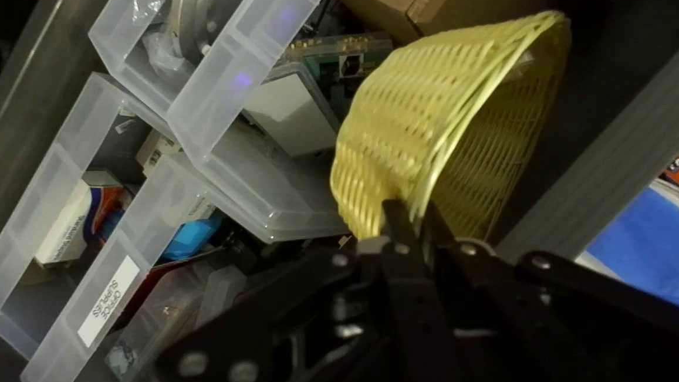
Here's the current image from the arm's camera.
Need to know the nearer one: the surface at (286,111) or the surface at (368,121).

The surface at (368,121)

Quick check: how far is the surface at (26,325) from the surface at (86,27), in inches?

12 inches

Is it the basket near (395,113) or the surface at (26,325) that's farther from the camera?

The surface at (26,325)

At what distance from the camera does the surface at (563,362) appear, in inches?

3 inches

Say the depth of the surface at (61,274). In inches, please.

19 inches

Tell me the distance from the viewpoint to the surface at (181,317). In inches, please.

16 inches

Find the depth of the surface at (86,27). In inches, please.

14 inches

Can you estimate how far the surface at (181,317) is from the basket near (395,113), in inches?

12 inches

